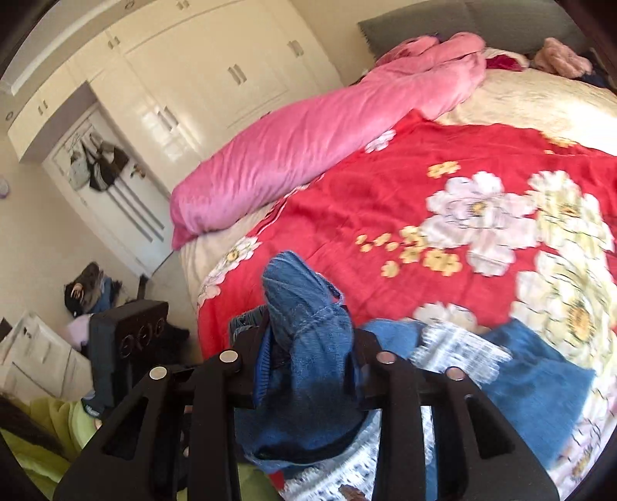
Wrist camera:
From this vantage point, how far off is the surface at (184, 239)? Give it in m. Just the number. 0.702
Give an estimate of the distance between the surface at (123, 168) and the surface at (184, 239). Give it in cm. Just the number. 207.5
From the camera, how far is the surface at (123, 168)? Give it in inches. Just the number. 71.9
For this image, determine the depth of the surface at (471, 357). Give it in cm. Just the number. 12.8
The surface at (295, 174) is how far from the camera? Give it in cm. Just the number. 55.1
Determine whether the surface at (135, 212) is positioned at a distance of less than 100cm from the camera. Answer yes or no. No
